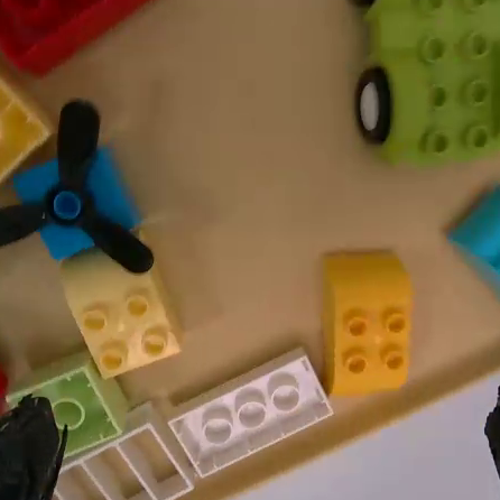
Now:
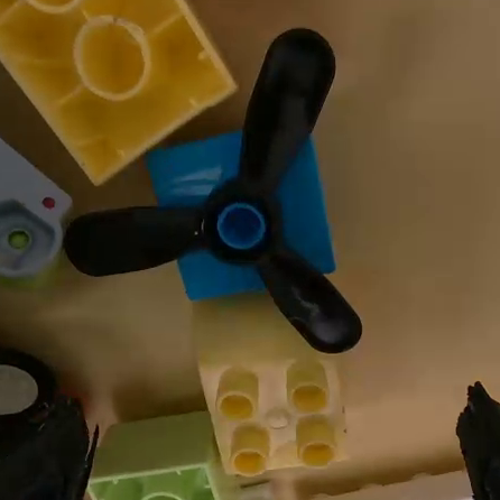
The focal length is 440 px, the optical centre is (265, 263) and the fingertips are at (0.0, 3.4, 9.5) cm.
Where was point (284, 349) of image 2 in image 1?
[119, 283]
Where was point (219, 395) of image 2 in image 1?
[83, 316]
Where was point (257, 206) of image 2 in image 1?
[73, 191]
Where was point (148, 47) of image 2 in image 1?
[0, 120]
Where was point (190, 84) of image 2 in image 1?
[27, 136]
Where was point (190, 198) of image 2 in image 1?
[39, 197]
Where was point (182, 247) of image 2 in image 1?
[36, 222]
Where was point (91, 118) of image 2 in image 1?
out of view
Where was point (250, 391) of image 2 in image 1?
[103, 312]
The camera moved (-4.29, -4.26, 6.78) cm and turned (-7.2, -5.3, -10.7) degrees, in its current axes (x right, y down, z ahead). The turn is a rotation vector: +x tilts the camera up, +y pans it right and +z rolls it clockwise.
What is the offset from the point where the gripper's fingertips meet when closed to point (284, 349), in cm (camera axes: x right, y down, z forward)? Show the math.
Match in image 1: (119, 283)
Lens distortion: small
With the camera's turn undone = (119, 283) rotated by (7.2, 5.3, 10.7) degrees = (166, 205)
Shift in y = 205 - 349 = -144 px
Pixels from centre = 205 - 263 = -58 px
Depth = (focal length * move down - pixels from centre * move ahead) / shift = (440 * (-4.26) - (-58) * 6.78) / (-144) = (-1874.4 - (-393.24)) / (-144) = -1481.16 / (-144) = 10.3 cm
Right of the camera = (x - centre x) * depth / focal length = (284 - 265) * 10.3 / 440 = 0.4 cm
Down from the camera = (y - centre y) * depth / focal length = (349 - 263) * 10.3 / 440 = 2.0 cm
From the fingertips = (right, down, depth) - fingertips = (0.4, 2.0, 10.3) - (0.0, 3.4, 9.5) = (0.4, -1.4, 0.8) cm
Between the fingers? maybe
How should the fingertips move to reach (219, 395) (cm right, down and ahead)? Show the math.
Match in image 1: (83, 316)
Lens distortion: small
With the camera's turn undone = (83, 316) rotated by (7.2, 5.3, 10.7) degrees = (128, 230)
Shift in y = 230 - 395 = -165 px
Pixels from centre = 230 - 263 = -33 px
Depth = (focal length * move down - pixels from centre * move ahead) / shift = (440 * (-4.26) - (-33) * 6.78) / (-165) = (-1874.4 - (-223.74)) / (-165) = -1650.66 / (-165) = 10.0 cm
Right of the camera = (x - centre x) * depth / focal length = (219 - 265) * 10.0 / 440 = -1.0 cm
Down from the camera = (y - centre y) * depth / focal length = (395 - 263) * 10.0 / 440 = 3.0 cm
From the fingertips = (right, down, depth) - fingertips = (-1.0, 3.0, 10.0) - (0.0, 3.4, 9.5) = (-1.0, -0.4, 0.5) cm
Between the fingers? maybe
